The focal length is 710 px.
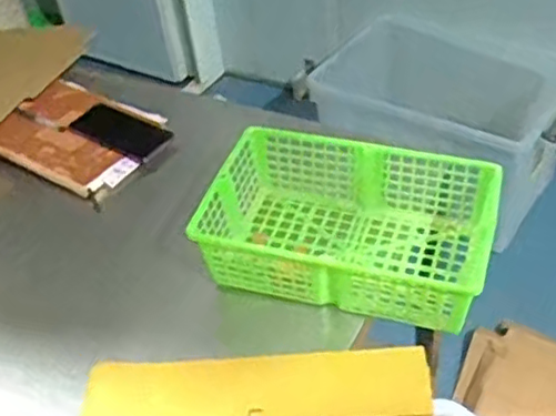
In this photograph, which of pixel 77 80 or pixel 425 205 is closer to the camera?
pixel 425 205

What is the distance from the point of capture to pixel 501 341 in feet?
4.849

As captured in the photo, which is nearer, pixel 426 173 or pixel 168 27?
pixel 426 173

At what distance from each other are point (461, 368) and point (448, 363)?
0.097 ft

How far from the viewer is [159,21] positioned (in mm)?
2260

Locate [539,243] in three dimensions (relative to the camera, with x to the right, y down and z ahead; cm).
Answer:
(70.5, 9.6, 188.0)

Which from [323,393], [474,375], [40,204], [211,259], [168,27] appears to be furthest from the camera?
[168,27]

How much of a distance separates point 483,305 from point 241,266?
53.54 inches

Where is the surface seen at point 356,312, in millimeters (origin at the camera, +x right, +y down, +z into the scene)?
(91, 120, 818)

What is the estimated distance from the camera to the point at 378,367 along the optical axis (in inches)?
29.82

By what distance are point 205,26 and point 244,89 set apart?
0.243 metres

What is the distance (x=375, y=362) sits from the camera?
30.10 inches

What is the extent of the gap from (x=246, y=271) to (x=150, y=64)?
1725 mm

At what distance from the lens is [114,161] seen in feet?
3.406

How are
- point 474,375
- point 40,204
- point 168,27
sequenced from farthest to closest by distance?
point 168,27 > point 474,375 > point 40,204

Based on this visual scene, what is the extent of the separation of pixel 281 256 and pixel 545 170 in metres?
1.014

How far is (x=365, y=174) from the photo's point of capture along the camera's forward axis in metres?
0.918

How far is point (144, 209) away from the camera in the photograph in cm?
100.1

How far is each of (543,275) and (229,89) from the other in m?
1.129

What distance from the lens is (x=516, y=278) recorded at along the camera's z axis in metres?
1.963

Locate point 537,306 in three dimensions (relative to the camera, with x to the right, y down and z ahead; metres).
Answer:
(0.741, 0.282, 1.995)

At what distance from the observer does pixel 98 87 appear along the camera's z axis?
1173mm
